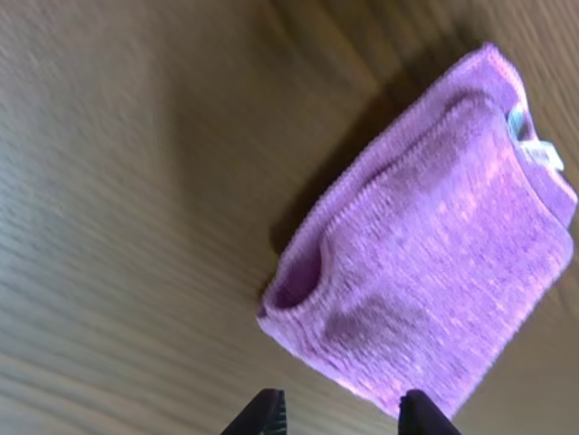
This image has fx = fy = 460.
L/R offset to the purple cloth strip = 4 cm to the right
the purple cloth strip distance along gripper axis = 13 cm
